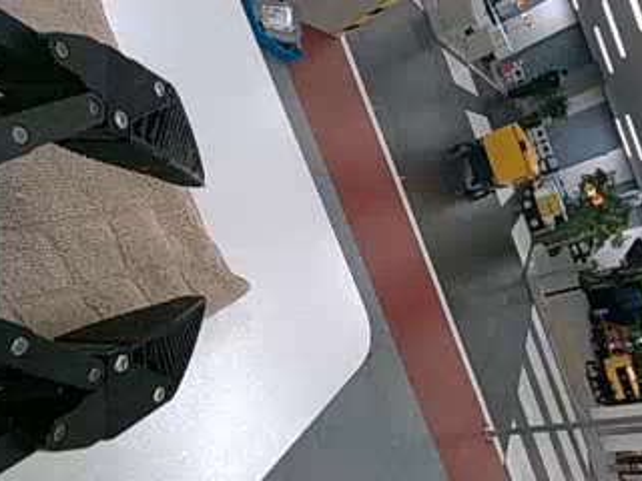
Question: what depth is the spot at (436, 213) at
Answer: I'd say 11.3 ft.

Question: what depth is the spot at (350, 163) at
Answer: I'd say 7.9 ft.

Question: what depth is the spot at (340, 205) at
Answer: I'd say 7.1 ft.

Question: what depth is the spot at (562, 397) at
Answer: I'd say 17.6 ft.

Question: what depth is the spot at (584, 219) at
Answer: I'd say 24.7 ft.

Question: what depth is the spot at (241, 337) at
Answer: I'd say 0.9 ft.

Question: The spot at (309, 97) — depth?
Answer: 7.4 ft or so.

